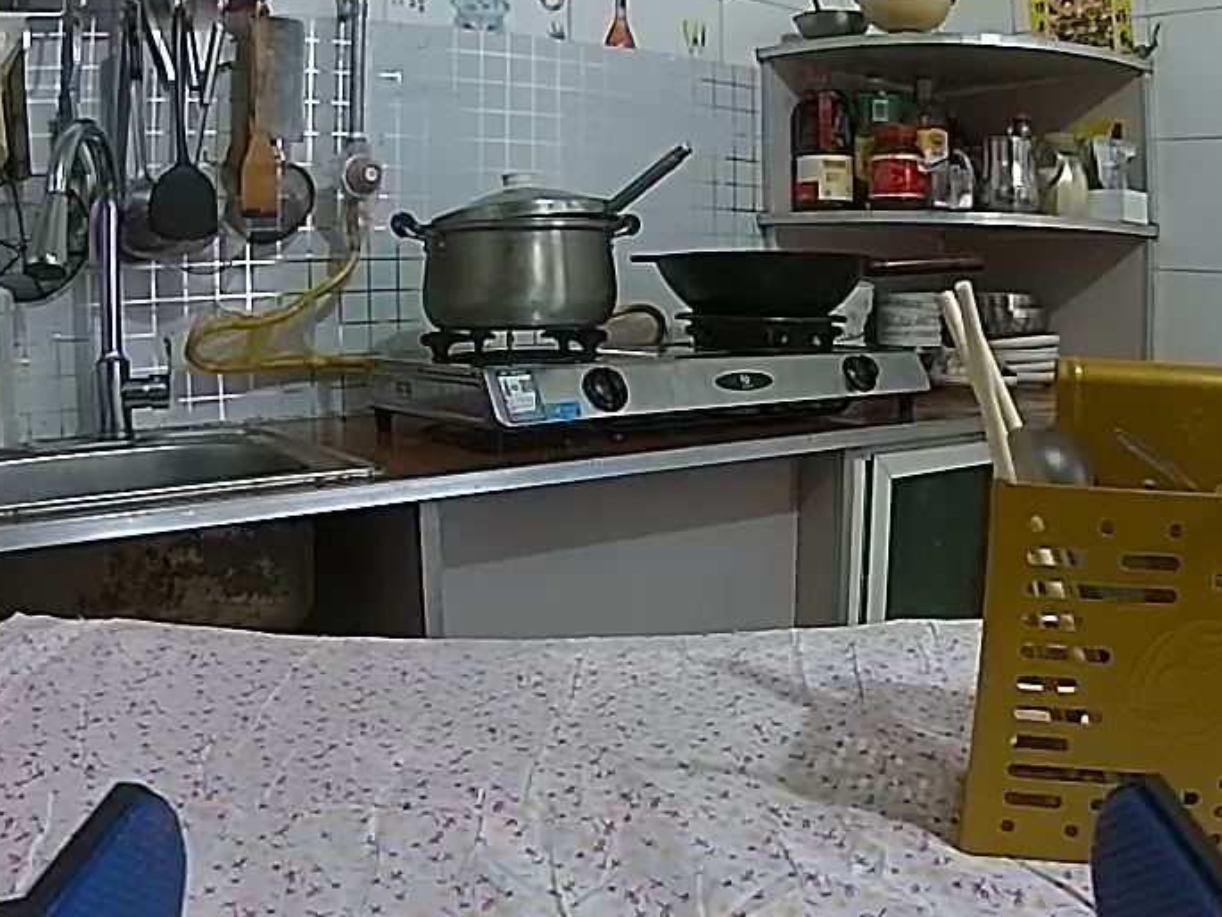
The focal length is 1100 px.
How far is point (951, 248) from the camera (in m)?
2.161
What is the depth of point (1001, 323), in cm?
205.6
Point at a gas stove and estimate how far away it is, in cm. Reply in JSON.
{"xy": [448, 389], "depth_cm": 126.8}
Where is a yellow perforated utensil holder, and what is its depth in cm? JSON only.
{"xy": [1221, 646], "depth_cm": 31.6}
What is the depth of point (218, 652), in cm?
54.4
